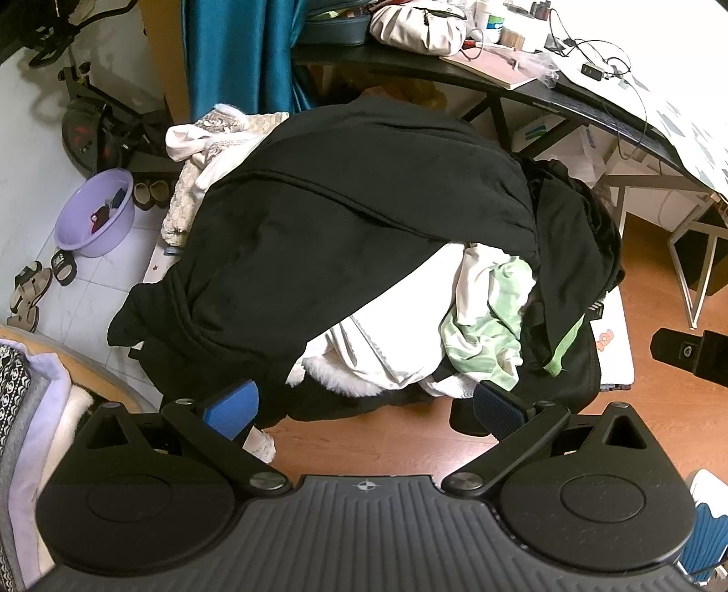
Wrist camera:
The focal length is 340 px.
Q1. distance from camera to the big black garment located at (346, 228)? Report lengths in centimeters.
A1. Roughly 36.5 cm

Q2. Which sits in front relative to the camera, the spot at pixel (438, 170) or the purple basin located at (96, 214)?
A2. The spot at pixel (438, 170)

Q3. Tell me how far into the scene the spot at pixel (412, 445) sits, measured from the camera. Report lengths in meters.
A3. Roughly 0.843 m

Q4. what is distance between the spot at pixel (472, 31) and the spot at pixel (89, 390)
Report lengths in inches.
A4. Roughly 43.2 in

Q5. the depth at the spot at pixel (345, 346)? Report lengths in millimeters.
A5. Roughly 393 mm

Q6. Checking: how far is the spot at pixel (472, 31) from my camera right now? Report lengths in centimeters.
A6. Roughly 61.6 cm

